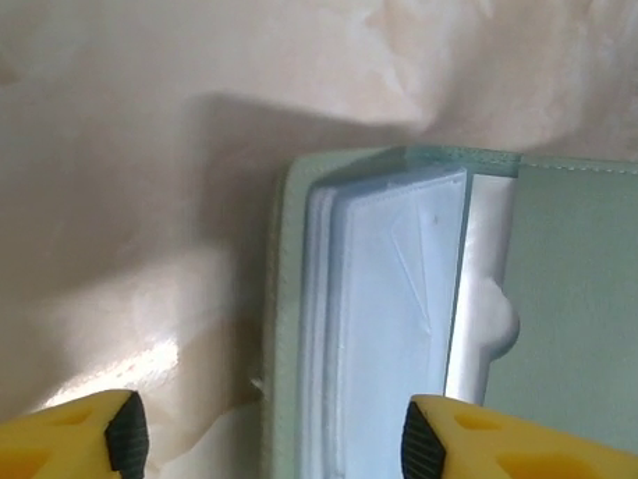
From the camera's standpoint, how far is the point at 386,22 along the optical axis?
144 mm

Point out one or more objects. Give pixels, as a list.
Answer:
- clear inner sleeves [392,326]

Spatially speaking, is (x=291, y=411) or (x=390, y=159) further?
(x=390, y=159)

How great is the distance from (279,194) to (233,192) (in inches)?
0.43

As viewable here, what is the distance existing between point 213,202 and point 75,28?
0.04m

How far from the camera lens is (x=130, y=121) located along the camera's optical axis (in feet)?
0.32

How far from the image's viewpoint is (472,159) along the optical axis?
0.512 feet

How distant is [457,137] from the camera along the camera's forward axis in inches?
7.08

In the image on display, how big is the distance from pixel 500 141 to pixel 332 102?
9.1 cm

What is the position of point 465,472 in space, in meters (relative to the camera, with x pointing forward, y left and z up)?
(0.069, -0.018, -0.028)

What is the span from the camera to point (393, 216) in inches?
4.94

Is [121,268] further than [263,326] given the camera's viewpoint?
No

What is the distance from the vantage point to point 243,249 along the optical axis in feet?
0.41

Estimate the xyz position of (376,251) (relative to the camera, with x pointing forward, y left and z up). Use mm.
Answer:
(123, -13, -3)

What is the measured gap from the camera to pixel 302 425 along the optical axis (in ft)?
0.39

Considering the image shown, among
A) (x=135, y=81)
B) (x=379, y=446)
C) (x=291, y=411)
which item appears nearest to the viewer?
(x=135, y=81)

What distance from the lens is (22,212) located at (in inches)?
3.40

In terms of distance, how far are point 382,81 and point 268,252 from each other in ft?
0.19
